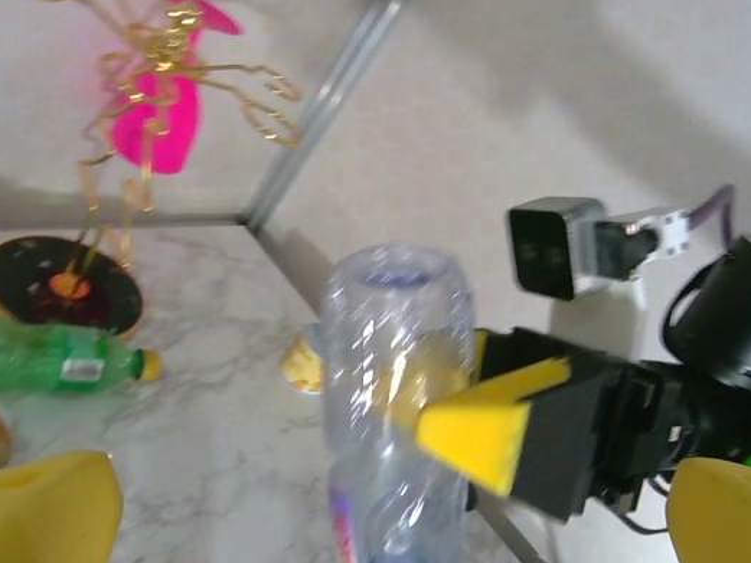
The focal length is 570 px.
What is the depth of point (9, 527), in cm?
7.0
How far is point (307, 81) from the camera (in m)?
0.803
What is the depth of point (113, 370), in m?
0.520
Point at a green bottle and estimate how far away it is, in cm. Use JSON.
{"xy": [9, 354], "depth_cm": 46.0}
